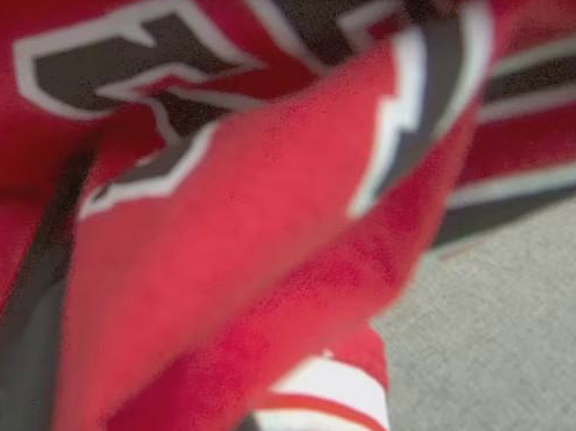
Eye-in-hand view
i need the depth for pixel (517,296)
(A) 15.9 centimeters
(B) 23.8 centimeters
B
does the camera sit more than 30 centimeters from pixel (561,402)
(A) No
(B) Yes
A
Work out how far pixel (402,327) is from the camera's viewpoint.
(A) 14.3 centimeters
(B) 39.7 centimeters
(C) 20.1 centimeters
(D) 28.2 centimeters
C
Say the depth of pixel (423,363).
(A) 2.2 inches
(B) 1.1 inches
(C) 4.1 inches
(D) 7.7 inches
D
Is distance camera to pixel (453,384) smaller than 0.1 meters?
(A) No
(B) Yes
A
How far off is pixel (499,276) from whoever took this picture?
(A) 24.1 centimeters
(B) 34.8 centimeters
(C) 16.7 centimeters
A
